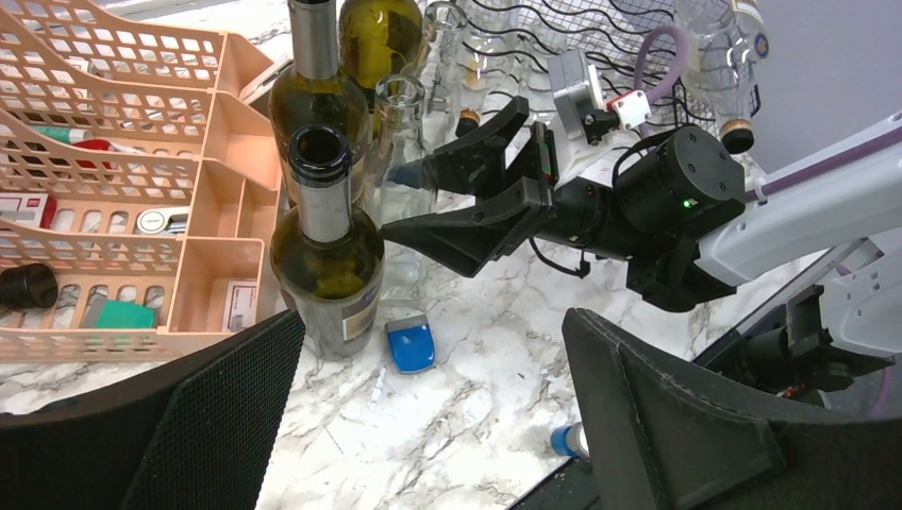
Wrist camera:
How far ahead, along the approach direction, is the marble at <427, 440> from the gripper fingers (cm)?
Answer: 6.9 centimeters
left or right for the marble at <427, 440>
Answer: Left
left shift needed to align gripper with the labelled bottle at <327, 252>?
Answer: Yes
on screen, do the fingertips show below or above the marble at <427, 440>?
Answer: Above
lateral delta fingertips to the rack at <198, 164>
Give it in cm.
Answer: 22.6 centimeters left
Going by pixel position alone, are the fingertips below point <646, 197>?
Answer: Yes
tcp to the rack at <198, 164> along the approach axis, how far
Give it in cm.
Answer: 25.7 centimeters
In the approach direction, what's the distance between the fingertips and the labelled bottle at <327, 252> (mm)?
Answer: 96 millimeters
